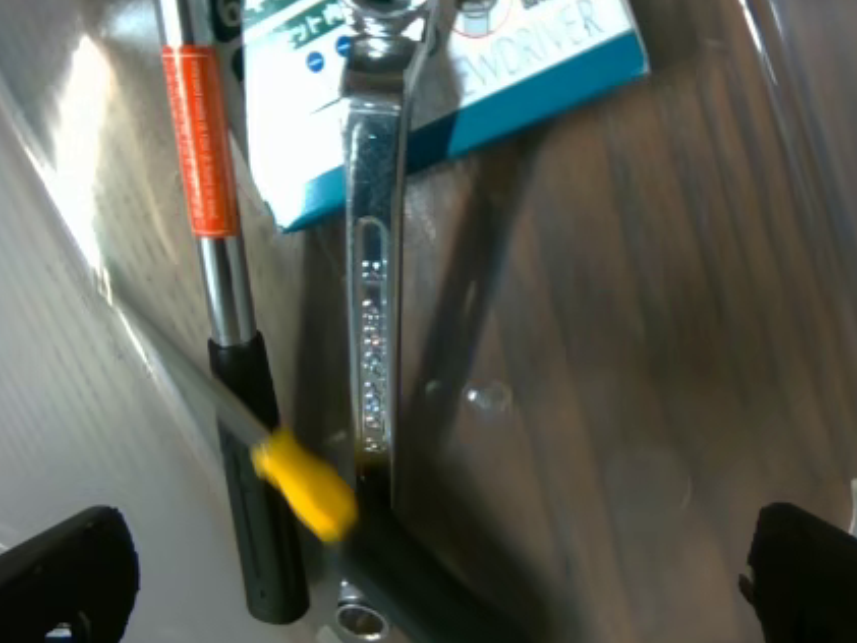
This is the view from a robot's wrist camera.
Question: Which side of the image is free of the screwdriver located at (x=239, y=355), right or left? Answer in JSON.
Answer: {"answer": "right"}

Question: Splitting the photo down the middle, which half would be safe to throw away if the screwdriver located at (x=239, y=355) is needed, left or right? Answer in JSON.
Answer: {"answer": "right"}

